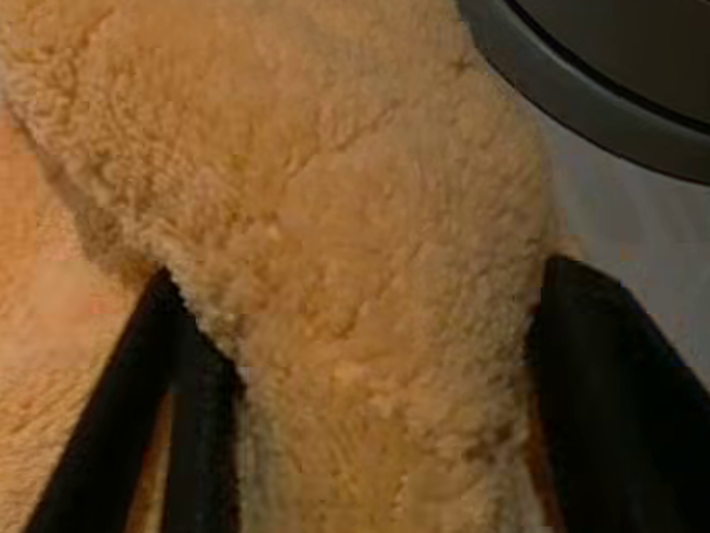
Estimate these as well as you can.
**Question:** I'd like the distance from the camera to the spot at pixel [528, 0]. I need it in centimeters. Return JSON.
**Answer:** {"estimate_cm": 24}

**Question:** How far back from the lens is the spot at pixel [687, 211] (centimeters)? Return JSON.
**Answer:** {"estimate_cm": 25}

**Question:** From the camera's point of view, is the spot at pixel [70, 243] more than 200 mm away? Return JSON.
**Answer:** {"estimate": false}

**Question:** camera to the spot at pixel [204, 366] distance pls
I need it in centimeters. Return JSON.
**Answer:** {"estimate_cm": 11}

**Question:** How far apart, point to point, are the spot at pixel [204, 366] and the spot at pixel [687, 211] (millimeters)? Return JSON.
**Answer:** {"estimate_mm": 172}

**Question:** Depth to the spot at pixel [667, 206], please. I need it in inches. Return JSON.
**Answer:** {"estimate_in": 10}

